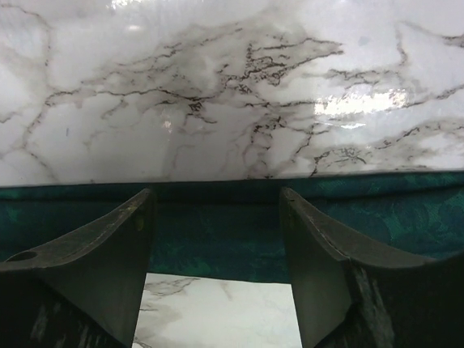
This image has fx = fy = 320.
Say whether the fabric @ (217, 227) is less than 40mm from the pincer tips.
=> Yes
